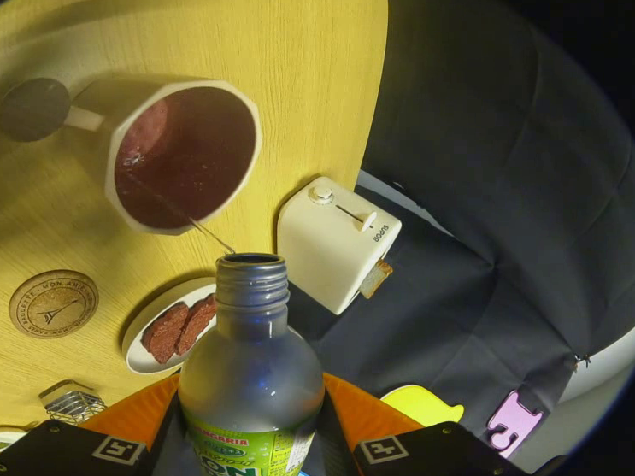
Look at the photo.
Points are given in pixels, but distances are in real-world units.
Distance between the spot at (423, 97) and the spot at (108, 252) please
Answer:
32.1 inches
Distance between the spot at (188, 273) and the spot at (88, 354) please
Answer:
7.3 inches
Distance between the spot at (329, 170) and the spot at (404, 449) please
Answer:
19.6 inches
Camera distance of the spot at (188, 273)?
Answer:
Estimated at 13.1 inches.
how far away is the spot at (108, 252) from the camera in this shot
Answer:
About 7.9 inches from the camera.
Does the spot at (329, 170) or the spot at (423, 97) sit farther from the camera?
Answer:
The spot at (423, 97), by depth.
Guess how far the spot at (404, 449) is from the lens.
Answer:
Close to 2.4 inches.
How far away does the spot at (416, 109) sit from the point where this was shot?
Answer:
Close to 27.5 inches.
